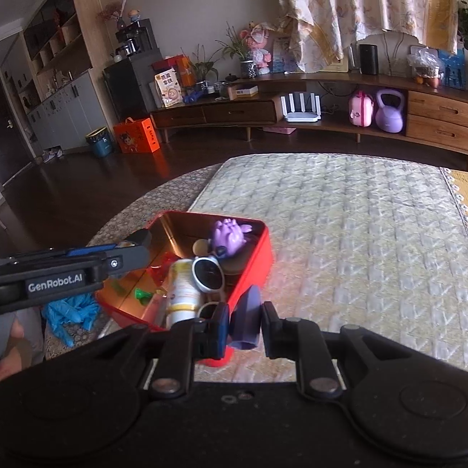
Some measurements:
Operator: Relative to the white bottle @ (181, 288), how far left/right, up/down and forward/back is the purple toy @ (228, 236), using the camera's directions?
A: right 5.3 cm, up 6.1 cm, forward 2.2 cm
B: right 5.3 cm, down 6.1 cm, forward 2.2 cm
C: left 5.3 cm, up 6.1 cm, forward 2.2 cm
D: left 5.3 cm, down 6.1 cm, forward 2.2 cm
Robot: A
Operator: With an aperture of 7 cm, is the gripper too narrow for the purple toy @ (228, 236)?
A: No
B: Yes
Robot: A
